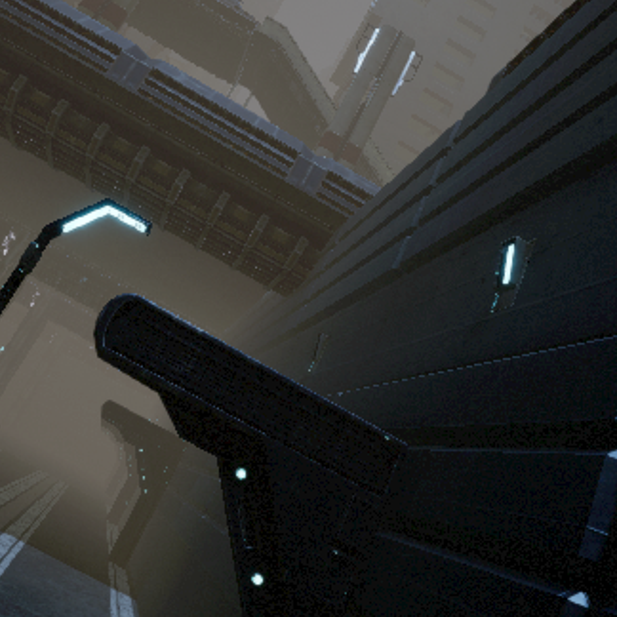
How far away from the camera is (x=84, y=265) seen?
115ft

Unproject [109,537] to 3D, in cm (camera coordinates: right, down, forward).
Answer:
(-913, 1032, 2737)

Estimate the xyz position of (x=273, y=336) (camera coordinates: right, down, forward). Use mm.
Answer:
(-1173, 799, 18755)

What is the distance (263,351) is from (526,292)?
44.9 ft

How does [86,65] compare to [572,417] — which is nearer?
[572,417]

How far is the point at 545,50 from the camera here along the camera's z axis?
9620 mm

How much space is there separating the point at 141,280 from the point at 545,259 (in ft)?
95.8

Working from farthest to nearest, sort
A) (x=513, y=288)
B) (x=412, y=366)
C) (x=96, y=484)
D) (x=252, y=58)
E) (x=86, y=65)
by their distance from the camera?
(x=96, y=484) → (x=252, y=58) → (x=86, y=65) → (x=412, y=366) → (x=513, y=288)

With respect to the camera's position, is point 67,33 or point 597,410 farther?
point 67,33

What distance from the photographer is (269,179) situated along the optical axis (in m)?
17.6

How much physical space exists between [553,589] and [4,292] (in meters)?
5.15

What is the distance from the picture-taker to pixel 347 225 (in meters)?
17.0

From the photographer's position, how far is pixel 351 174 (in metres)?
19.0

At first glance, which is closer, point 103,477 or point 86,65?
point 86,65

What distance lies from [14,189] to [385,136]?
102ft

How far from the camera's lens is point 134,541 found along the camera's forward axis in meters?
22.1

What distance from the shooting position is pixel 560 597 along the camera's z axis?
4118 mm

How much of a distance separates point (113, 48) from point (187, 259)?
11.4 meters

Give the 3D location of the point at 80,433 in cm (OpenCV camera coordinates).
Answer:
(-2662, 1433, 6900)

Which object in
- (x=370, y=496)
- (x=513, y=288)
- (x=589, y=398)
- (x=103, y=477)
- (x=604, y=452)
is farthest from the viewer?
(x=103, y=477)

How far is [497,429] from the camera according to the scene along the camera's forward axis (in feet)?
18.7

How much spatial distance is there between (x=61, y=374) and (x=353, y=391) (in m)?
67.3

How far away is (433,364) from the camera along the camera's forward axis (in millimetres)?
8038
